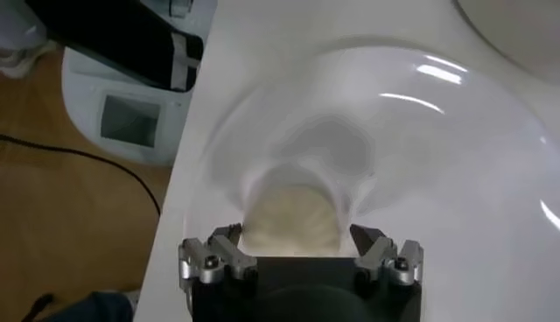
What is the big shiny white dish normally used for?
Serving food

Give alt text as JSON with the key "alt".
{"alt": "A robot gripper's fingers on either side of a small beige bun over a shiny white plate, with a wooden floor at the left"}

Camera-wise, the spot at [480, 53] or the spot at [532, 125], which is closer?
The spot at [532, 125]

Distance of the bun @ [293, 223] from the lens?
23.2 centimetres

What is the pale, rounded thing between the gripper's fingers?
It looks like a small beige bun.

